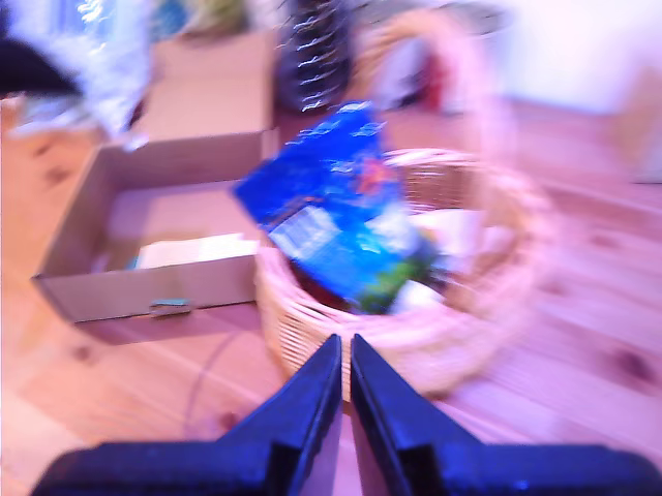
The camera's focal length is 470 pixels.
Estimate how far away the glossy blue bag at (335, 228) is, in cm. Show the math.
True size: about 9.4 cm
Opposite edges: (294, 262), (396, 179)
Size in the image = sqrt((396 - 294)^2 + (262 - 179)^2) = 132 px
Distance = focal length * true size / size in the image = 470 * 9.4 / 132 = 33.5 cm
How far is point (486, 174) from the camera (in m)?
0.382
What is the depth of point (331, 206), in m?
0.325
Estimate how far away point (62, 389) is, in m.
0.399
